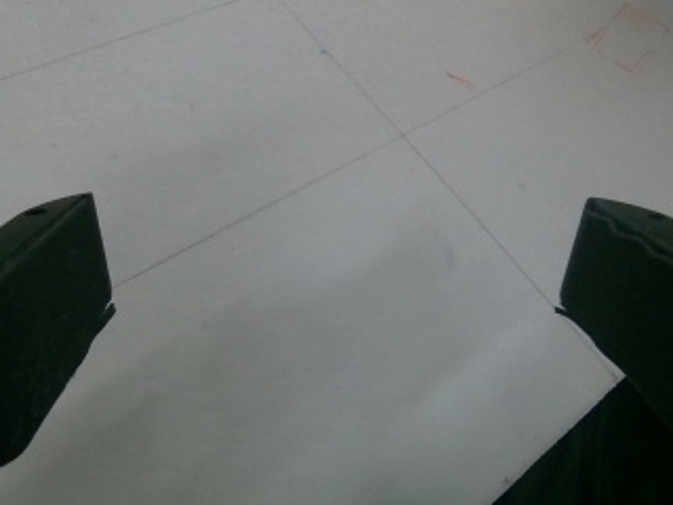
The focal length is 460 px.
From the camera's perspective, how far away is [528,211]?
0.169 m

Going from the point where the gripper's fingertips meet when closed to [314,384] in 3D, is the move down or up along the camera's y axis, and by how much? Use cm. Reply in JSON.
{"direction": "down", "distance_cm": 4.2}

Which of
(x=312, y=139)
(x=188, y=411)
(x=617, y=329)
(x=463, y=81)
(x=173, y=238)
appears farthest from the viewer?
(x=463, y=81)

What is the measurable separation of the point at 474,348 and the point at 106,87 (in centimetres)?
15.6

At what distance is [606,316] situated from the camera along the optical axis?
0.227 feet

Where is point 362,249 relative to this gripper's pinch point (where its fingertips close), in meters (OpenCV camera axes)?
(0.011, 0.004, 0.043)

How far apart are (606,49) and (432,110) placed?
100 millimetres

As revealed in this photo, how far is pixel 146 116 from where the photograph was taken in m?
0.158

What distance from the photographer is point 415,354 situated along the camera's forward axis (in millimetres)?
139

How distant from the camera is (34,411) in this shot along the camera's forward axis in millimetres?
62

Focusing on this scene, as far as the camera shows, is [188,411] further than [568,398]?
No

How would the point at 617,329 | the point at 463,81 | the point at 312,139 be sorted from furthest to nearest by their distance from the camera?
the point at 463,81, the point at 312,139, the point at 617,329

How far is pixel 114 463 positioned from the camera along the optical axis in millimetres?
112

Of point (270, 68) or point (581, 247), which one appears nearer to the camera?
point (581, 247)

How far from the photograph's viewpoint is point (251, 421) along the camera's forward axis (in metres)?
0.122

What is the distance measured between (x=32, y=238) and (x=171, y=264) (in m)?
0.076

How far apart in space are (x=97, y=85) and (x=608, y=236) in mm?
167

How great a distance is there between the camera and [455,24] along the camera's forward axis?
207 mm

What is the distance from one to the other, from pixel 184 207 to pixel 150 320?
3.9 cm

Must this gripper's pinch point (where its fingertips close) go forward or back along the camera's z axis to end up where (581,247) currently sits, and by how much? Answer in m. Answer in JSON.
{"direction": "back", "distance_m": 0.036}

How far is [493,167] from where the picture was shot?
0.175m

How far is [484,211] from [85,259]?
13.3 cm

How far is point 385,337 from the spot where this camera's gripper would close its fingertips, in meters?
0.047

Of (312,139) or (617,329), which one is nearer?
(617,329)

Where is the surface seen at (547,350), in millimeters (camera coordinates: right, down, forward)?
(66, 31, 147)

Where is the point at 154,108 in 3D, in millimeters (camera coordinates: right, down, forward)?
(-66, -52, 160)

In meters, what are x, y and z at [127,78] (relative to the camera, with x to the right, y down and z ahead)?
(-0.078, -0.064, 0.164)
